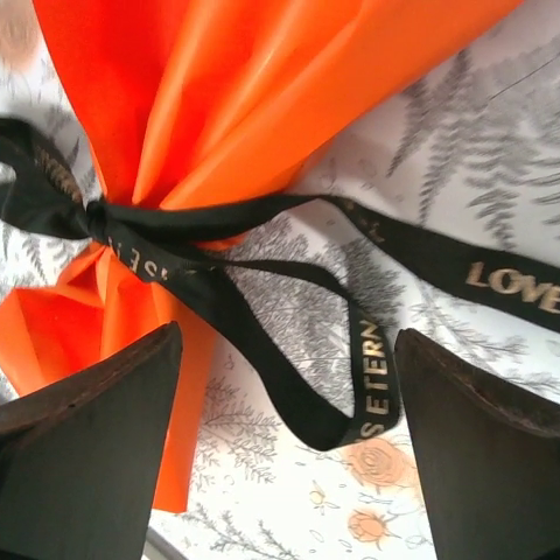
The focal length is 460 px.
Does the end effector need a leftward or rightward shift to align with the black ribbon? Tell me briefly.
Left, no doubt.
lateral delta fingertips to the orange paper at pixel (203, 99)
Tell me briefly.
About 3.4 cm left.
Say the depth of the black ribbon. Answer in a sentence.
I'd estimate 19.6 cm.
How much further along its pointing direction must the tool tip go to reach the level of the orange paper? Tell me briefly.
Around 8.8 cm forward.
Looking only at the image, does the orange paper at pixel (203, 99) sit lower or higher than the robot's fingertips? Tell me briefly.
The orange paper at pixel (203, 99) is higher in the image.
